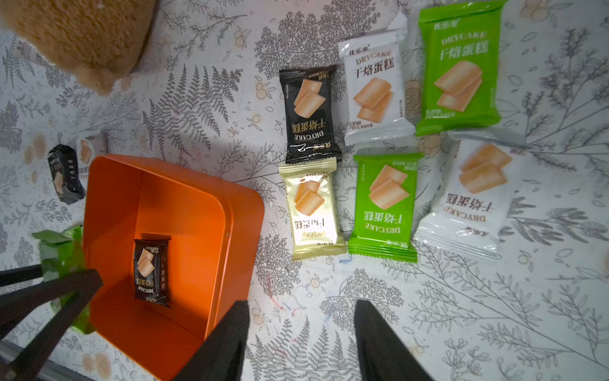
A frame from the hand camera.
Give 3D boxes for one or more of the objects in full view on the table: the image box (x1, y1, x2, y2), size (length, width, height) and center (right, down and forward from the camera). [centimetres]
1. white snack packet: [413, 130, 529, 260], [8.2, 5.4, 1.8], [12.0, 0.3, 16.0] cm
2. yellow snack packet: [279, 157, 347, 261], [8.2, 5.1, 2.0], [0.9, 1.6, 19.7] cm

